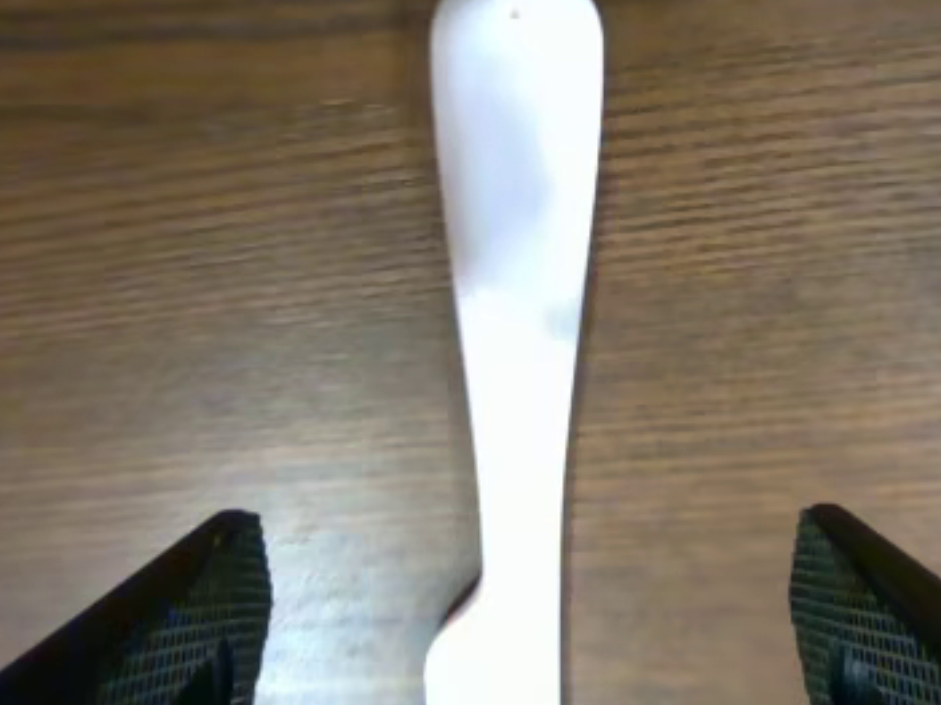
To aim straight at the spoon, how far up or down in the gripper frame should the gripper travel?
4.7 centimetres up
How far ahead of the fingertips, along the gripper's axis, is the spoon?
about 4.0 centimetres
